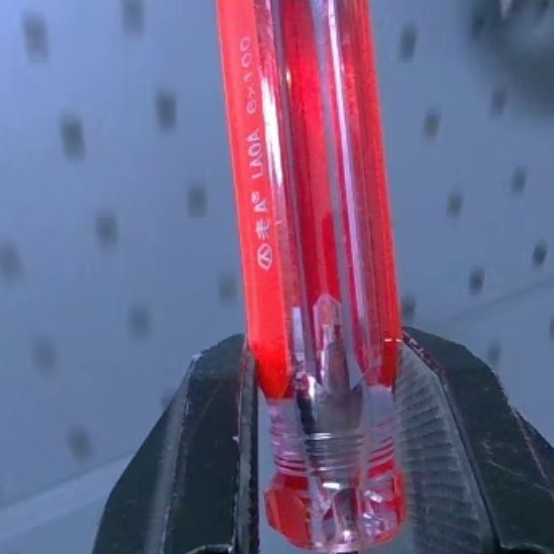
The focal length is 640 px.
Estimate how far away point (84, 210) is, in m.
0.160
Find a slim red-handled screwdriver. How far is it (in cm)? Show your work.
Location: (295, 41)
Opposite edges: (246, 319), (397, 305)
Apparent size = √((397 - 246)² + (319 - 305)²) = 152 px
True size ≈ 2.3 cm
Depth = focal length · true size / apparent size = 640 · 2.3 / 152 = 9.7 cm
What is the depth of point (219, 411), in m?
0.076
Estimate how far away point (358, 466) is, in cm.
9.9
